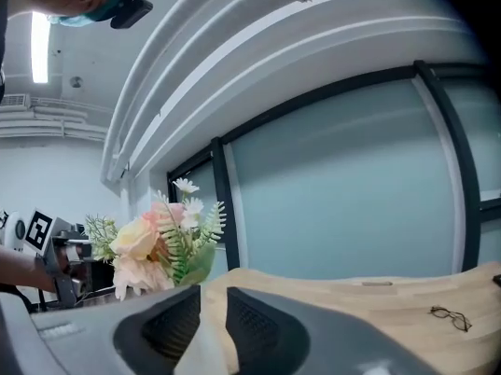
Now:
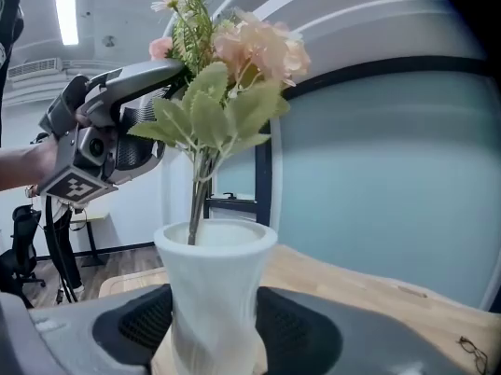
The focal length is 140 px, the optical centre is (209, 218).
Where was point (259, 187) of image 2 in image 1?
[223, 219]
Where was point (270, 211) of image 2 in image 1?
[237, 239]
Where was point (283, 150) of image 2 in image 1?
[240, 183]
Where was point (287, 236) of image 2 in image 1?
[257, 259]
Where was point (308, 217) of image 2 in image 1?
[272, 239]
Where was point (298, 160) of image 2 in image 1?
[254, 190]
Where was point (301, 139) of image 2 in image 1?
[254, 171]
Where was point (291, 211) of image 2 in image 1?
[256, 236]
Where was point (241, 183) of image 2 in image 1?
[207, 216]
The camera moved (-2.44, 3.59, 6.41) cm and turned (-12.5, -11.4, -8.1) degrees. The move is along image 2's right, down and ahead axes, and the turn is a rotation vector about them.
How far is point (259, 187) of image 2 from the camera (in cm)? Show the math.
Same point in image 1: (223, 219)
Lens distortion: small
With the camera's turn undone = (223, 219) rotated by (12.5, 11.4, 8.1) degrees = (255, 192)
Disparity in y = 192 - 187 = 5 px, too small to triangulate
Depth ≈ 109.0 cm
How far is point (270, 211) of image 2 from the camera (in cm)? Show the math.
Same point in image 1: (237, 239)
Lens distortion: small
With the camera's turn undone = (237, 239) rotated by (12.5, 11.4, 8.1) degrees = (266, 215)
Disparity in x = 266 - 270 = -4 px, too small to triangulate
Depth ≈ 111.2 cm
